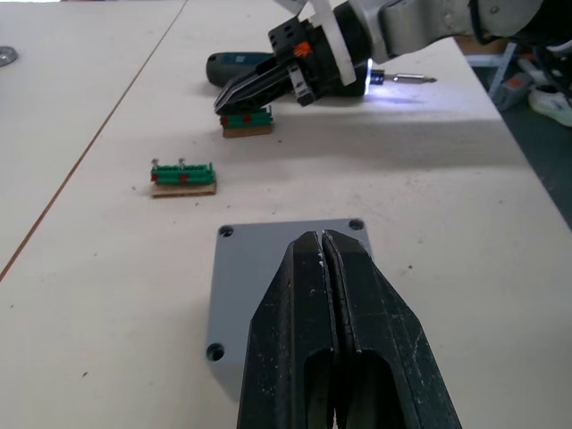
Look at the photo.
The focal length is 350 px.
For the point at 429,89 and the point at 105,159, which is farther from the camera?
The point at 429,89 is further.
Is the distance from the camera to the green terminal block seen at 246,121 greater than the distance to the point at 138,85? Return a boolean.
False
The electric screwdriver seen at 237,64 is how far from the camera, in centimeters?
34.9 centimetres from the camera.
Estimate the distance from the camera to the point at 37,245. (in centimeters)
Looks like 25.2 centimetres.
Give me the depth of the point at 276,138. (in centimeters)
Approximately 31.9 centimetres.
